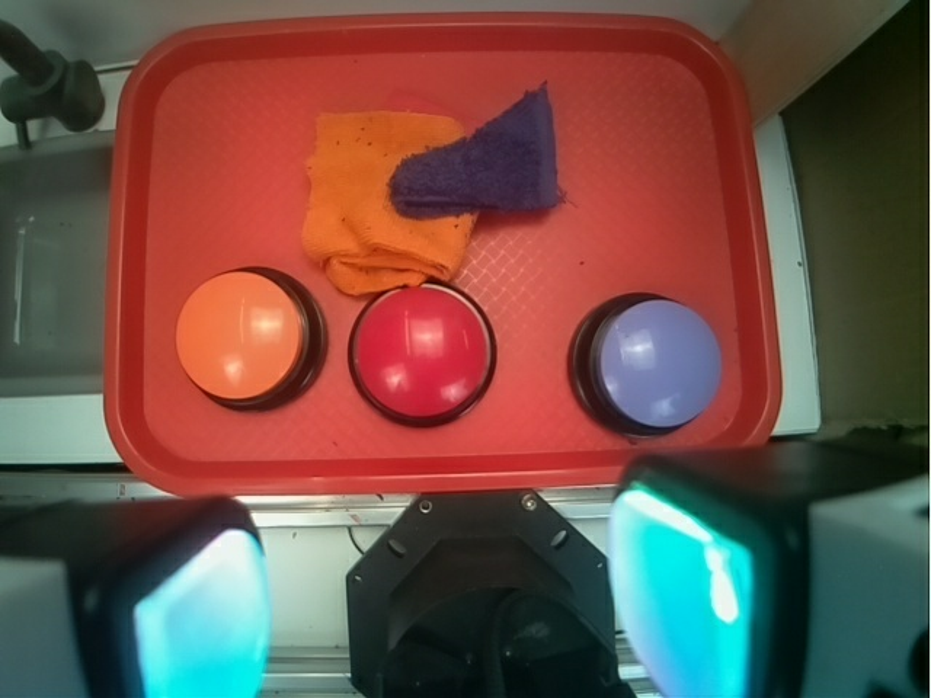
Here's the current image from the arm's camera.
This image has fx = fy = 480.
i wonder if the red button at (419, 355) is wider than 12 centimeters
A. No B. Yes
A
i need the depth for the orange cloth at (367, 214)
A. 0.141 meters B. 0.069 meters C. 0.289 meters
C
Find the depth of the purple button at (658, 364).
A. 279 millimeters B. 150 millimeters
A
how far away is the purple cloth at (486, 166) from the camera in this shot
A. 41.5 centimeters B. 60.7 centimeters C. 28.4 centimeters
C
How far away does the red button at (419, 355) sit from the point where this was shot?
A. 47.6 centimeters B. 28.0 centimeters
B
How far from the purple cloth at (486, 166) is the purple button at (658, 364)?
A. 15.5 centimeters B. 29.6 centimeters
A
